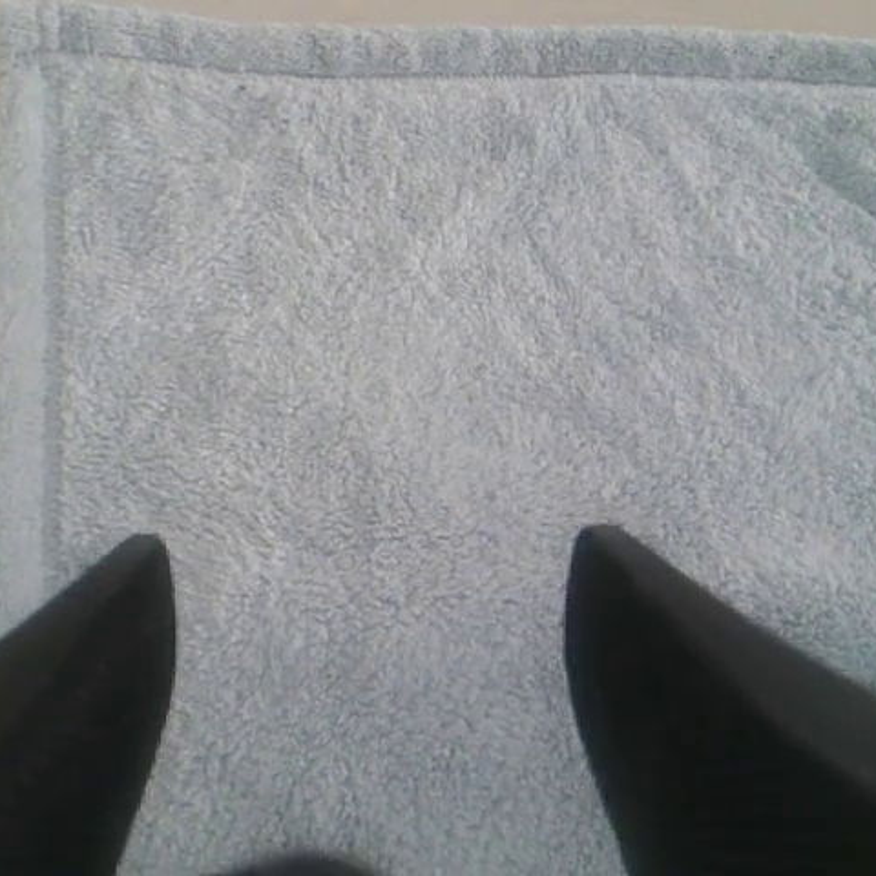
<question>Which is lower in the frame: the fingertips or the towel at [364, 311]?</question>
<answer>the fingertips</answer>
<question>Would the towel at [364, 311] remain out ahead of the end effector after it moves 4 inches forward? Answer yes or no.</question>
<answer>yes</answer>
